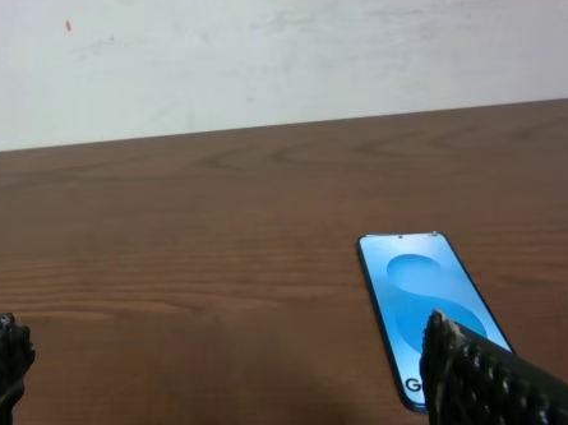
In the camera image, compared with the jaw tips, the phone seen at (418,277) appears higher.
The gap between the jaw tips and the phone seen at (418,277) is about 0.27 m.
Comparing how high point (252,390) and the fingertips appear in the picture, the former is lower.
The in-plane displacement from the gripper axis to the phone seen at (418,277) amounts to 0.15 m right and 0.12 m down.
